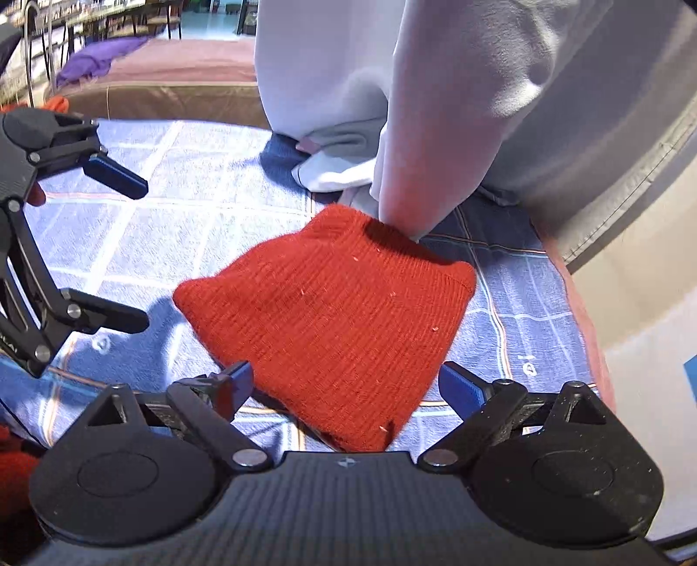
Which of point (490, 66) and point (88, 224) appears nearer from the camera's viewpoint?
point (490, 66)

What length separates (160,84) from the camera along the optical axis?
68.4cm

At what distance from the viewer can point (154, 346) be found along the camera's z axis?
31.6cm

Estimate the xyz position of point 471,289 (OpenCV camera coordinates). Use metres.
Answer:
(0.139, 0.002, 0.368)

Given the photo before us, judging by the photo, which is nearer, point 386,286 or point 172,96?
point 386,286

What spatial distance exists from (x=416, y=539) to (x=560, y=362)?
55.6cm

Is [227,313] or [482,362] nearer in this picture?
[227,313]

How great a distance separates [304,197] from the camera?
1.682ft

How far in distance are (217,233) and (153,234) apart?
0.325 ft

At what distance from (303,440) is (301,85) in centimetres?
47.6

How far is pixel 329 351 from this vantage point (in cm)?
28.5

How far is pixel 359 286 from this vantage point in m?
0.32

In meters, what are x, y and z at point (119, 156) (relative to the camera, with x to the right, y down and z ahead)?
(-0.457, -0.257, 0.475)

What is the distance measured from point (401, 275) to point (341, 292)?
7.6 centimetres

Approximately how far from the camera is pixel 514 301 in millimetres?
517

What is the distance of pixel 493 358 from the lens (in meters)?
0.43

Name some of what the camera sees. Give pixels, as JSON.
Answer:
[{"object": "purple cloth", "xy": [96, 61]}]

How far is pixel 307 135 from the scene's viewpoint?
0.55m
